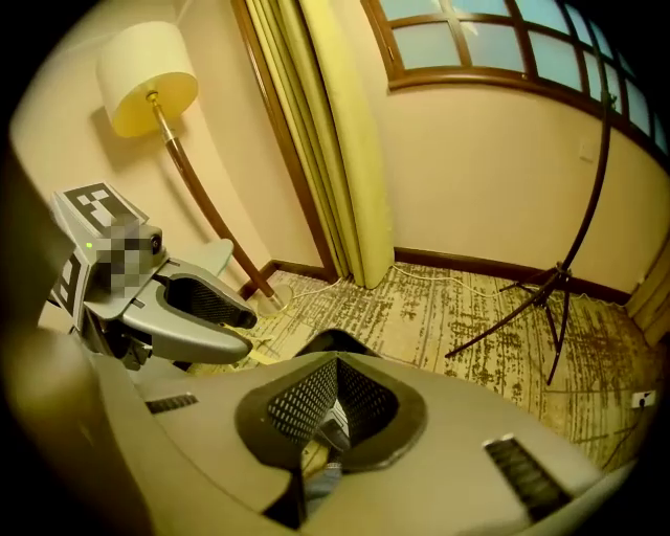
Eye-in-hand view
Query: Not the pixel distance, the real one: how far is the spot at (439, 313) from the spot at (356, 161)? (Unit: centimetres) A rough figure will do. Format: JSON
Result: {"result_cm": 74}
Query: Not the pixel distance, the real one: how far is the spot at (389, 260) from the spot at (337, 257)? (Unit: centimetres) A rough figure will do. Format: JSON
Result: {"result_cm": 31}
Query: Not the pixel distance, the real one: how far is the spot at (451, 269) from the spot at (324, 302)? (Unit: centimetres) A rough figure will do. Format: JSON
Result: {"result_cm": 79}
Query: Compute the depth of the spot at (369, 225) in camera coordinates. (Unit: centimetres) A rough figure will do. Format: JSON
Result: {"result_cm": 64}
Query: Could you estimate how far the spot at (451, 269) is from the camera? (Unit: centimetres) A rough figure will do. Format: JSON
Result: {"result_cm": 82}
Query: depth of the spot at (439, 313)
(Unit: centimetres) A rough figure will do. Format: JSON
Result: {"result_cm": 66}
